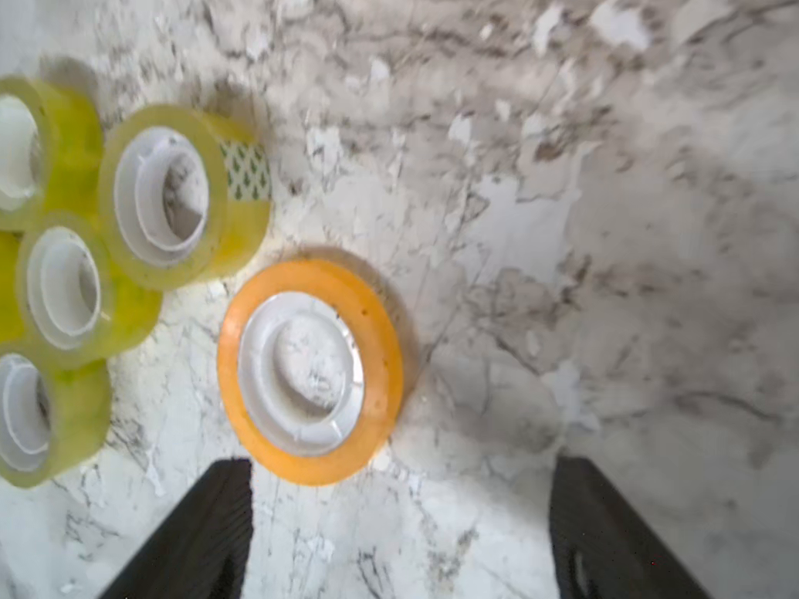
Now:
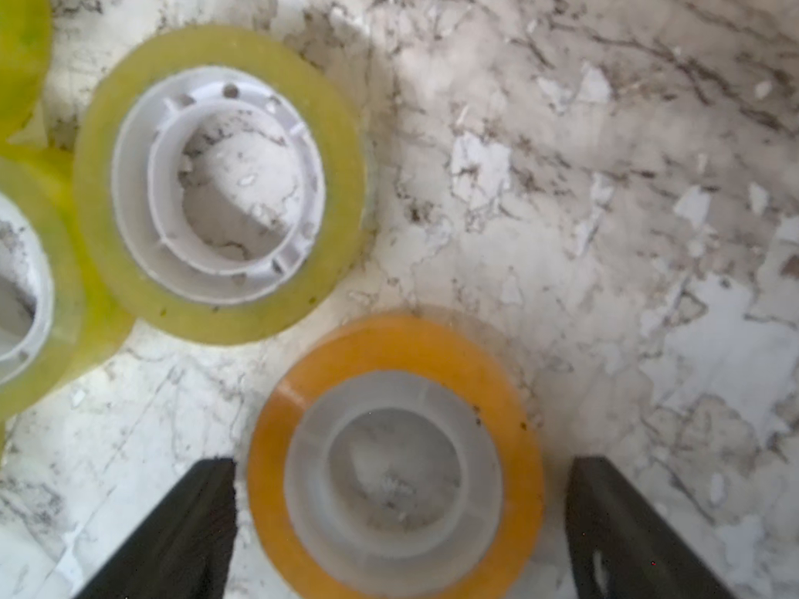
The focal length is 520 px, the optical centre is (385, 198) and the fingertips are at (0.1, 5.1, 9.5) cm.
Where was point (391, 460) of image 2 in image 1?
[311, 365]
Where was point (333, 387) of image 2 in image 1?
[252, 314]
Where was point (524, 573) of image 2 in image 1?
[408, 436]
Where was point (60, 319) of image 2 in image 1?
[105, 295]
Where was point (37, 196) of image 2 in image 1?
[89, 229]
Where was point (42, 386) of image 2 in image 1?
[111, 342]
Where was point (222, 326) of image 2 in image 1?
[175, 277]
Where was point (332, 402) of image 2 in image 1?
[255, 325]
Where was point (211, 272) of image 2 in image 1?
[170, 249]
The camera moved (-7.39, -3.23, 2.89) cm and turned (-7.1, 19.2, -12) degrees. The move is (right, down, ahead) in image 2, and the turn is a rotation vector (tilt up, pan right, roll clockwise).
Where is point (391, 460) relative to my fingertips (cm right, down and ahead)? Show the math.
Match in image 1: (311, 365)
Lens distortion: small
Without the rotation = (311, 365) rotated by (7.1, -19.2, 12) degrees = (92, 272)
Shift in x = 92 − 391 = -299 px
Pixels from centre = 92 − 385 = -293 px
Depth = (focal length × move right − pixels from centre × move ahead) ÷ shift = (520 × (-7.39) − (-293) × 2.89) ÷ (-299) = (-3842.8 − (-846.77)) ÷ (-299) = -2996.03 ÷ (-299) = 10.0 cm
Right of the camera ≈ 0.1 cm
Down from the camera ≈ 4.7 cm
From the fingertips = (right, down, depth) − fingertips = (0.1, 4.7, 10.0) − (0.1, 5.1, 9.5) = (0.0, -0.4, 0.5) cm
Between the fingers? maybe
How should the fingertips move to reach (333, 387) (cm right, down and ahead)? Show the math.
Match in image 1: (252, 314)
Lens distortion: small
Without the rotation = (252, 314) rotated by (7.1, -19.2, 12) degrees = (27, 207)
Shift in x = 27 − 333 = -306 px
Pixels from centre = 27 − 385 = -358 px
Depth = (focal length × move right − pixels from centre × move ahead) ÷ shift = (520 × (-7.39) − (-358) × 2.89) ÷ (-306) = (-3842.8 − (-1034.62)) ÷ (-306) = -2808.18 ÷ (-306) = 9.2 cm
Right of the camera ≈ -0.9 cm
Down from the camera ≈ 3.1 cm
From the fingertips = (right, down, depth) − fingertips = (-0.9, 3.1, 9.2) − (0.1, 5.1, 9.5) = (-1.0, -2.0, -0.3) cm
Between the fingers? no
